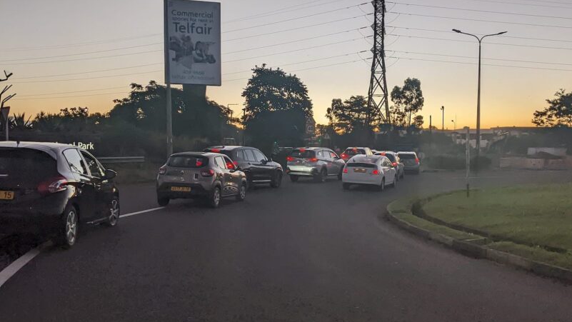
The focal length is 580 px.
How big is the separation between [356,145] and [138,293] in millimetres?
65247

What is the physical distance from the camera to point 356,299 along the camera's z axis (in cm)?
617

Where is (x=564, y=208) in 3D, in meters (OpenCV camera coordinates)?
(6.99, 1.20, 14.28)

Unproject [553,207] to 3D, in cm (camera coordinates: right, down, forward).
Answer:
(689, 120, 1470)

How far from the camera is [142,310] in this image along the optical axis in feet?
18.4

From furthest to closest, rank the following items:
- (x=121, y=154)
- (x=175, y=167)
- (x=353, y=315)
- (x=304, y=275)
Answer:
(x=121, y=154) > (x=175, y=167) > (x=304, y=275) > (x=353, y=315)

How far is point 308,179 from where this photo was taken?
3312cm

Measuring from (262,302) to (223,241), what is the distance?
14.1 feet

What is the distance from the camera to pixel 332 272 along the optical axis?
25.1 ft

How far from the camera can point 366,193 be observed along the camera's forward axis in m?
23.4

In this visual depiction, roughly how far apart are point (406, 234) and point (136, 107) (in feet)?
221

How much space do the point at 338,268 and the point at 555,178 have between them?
101 feet

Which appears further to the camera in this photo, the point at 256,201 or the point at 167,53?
the point at 167,53

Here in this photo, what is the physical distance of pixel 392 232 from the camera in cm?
1196

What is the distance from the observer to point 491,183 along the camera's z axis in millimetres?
28604

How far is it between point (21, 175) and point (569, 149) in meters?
81.1

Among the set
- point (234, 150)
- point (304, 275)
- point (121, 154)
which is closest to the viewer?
point (304, 275)

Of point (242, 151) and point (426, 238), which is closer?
point (426, 238)

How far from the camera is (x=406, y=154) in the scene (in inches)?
1502

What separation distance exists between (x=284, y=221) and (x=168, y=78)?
60.1 ft

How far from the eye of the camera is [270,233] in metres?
11.4

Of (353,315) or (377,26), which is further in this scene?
(377,26)

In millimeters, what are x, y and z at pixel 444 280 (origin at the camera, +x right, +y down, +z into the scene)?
(2013, 1523, 7240)
